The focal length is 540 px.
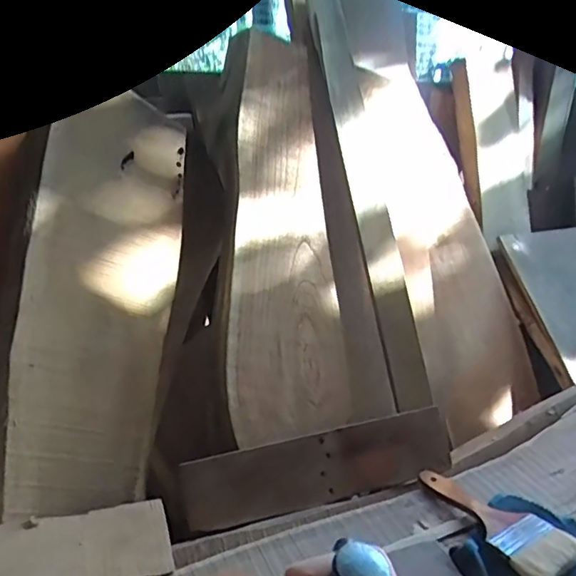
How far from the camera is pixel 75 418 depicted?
60.3 cm

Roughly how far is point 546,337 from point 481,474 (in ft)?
1.309

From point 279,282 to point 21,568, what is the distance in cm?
42.2

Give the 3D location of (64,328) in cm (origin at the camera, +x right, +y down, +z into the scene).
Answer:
(-25.0, 4.5, 60.9)

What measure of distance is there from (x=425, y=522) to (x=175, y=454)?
12.14 inches

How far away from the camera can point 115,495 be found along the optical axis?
0.621 meters

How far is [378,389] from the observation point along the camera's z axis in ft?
2.432

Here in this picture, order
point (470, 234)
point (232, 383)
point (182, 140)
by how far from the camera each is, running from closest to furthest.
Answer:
1. point (232, 383)
2. point (182, 140)
3. point (470, 234)

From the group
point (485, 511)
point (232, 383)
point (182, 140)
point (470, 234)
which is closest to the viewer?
point (485, 511)

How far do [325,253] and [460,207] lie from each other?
1.242ft

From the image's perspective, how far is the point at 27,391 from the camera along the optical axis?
0.580m

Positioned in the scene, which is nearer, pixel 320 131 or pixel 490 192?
pixel 320 131

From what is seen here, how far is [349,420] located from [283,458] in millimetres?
111

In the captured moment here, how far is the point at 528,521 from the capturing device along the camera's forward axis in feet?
1.874

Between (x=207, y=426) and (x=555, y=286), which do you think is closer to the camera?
(x=207, y=426)

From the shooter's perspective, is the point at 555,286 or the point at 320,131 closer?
the point at 320,131

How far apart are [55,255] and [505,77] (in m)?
0.905

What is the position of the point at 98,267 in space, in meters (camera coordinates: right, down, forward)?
(-0.226, -0.024, 0.648)

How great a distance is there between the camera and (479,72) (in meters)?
1.025

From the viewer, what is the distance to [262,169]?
75.2 centimetres

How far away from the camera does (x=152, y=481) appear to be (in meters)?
0.670

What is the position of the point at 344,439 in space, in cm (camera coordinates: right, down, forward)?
(7.2, 19.3, 69.4)

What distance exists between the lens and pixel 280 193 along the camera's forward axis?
0.757 m
